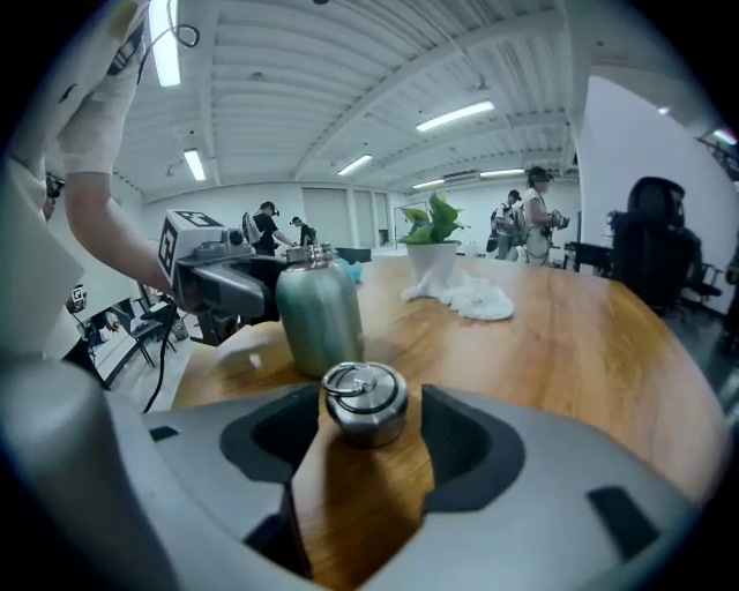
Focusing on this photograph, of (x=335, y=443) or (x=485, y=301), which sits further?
(x=485, y=301)

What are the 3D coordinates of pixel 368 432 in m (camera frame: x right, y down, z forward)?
(-0.001, 0.068, 0.075)

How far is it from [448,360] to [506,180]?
17.755 ft

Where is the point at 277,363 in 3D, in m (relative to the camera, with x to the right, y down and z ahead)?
(-0.101, 0.072, 0.169)

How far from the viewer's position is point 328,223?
4122 mm

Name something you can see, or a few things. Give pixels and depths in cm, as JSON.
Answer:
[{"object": "lid", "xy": [364, 404], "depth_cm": 7.9}, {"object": "cup", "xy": [313, 311], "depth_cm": 11.9}]

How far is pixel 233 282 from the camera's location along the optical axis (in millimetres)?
108

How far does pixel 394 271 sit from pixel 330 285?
477 mm

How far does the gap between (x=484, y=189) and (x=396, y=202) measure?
252.0cm

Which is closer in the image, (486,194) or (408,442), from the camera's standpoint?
(408,442)

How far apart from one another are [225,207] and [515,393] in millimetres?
4502

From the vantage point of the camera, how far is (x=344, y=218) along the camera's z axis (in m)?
4.328

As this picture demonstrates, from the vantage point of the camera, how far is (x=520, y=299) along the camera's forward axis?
26.6 centimetres

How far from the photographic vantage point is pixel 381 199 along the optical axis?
15.790ft

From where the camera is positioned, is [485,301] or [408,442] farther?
[485,301]

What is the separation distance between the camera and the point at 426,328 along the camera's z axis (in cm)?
21.9

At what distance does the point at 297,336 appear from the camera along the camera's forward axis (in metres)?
0.131

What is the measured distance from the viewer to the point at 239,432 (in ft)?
0.118
